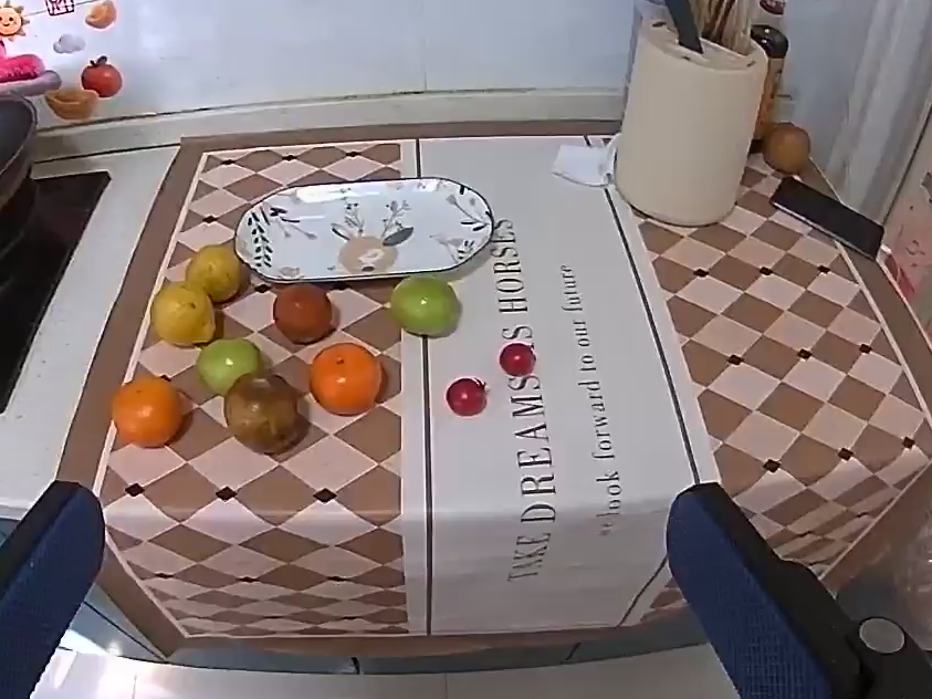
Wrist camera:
Query: To remove the brown fruit at (262,411) from the shot by discarding one half, right or left, which half goes? Answer in JSON.
Result: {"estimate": "left"}
Query: If only a small patch of counter is free, is the brown fruit at (262,411) the better one to put there rather than the patterned oval plate at (373,227)? Answer in JSON.
Result: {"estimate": "yes"}
Query: Suppose the robot's fingers can barely span the patterned oval plate at (373,227). Would they span the brown fruit at (262,411)? Answer in JSON.
Result: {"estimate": "yes"}
